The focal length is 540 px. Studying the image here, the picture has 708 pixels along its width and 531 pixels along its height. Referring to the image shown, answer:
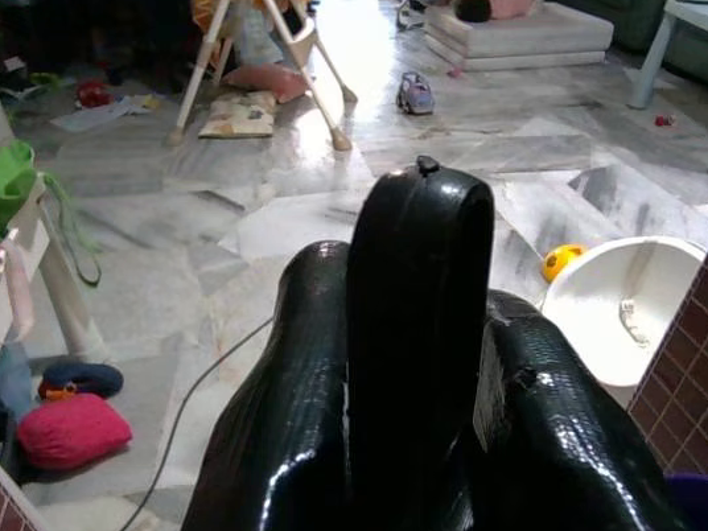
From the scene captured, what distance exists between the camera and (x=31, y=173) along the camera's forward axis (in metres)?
0.832

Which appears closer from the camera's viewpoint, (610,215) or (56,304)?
(56,304)

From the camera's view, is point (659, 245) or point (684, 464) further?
point (659, 245)

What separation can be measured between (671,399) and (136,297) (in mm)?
1118

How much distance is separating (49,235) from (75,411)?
30.9 cm

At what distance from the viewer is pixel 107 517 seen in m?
0.875

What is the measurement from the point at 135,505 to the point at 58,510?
0.396 ft

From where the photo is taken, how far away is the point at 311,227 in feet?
5.026

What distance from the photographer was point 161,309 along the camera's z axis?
125.7 centimetres

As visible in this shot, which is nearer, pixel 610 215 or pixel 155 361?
pixel 155 361

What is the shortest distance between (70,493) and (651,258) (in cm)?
118.9

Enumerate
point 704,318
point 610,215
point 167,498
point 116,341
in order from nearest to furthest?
point 704,318 → point 167,498 → point 116,341 → point 610,215

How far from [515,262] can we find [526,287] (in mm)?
104

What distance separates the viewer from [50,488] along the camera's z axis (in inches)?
36.00

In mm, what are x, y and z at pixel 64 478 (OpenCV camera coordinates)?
(-496, 366, 927)

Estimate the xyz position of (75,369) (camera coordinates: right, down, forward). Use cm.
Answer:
(-53.9, 20.2, 105.3)

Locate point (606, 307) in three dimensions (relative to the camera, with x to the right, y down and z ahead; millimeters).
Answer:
(555, 92, 1159)

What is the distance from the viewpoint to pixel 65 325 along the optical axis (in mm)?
1043

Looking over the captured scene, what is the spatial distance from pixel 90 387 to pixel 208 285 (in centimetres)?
37.5

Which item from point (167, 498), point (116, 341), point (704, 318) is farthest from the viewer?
point (116, 341)

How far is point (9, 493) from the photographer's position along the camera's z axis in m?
0.683

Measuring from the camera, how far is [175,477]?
92.7 centimetres

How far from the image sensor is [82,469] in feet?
3.083
